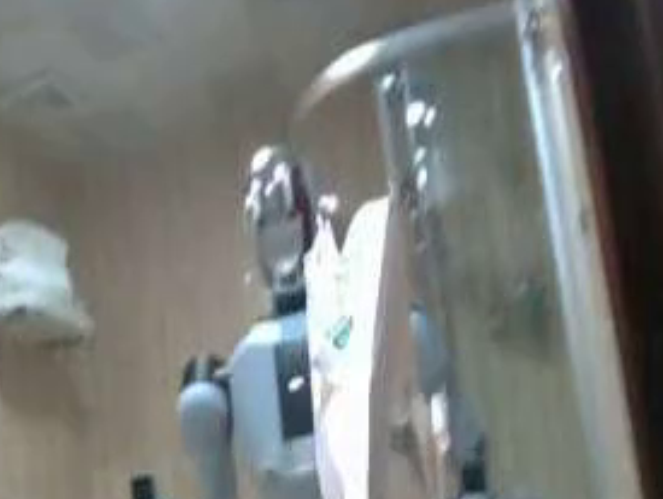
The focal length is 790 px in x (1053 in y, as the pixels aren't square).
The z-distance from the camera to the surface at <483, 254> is 8.3 ft.
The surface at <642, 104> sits 4.8 ft from the camera.
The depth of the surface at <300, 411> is 4.2 ft.
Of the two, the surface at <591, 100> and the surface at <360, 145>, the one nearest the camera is the surface at <591, 100>.
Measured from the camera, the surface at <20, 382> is 7.8 ft away.
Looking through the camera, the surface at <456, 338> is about 8.0 ft away.
